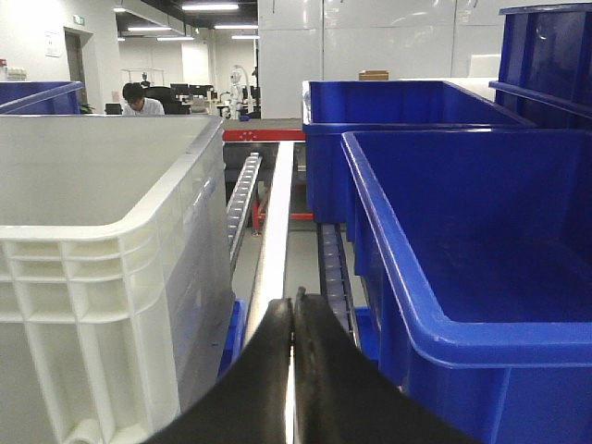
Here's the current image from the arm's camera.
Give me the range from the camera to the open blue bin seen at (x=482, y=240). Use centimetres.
Around 73.4 cm

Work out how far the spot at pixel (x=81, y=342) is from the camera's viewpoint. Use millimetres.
Around 253 mm

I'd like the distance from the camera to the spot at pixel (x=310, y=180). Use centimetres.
Around 79.1 cm

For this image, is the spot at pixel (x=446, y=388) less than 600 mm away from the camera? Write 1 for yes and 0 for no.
1

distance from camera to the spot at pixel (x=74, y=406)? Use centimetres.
Around 27.7 cm

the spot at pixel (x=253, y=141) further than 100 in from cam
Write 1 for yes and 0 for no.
0

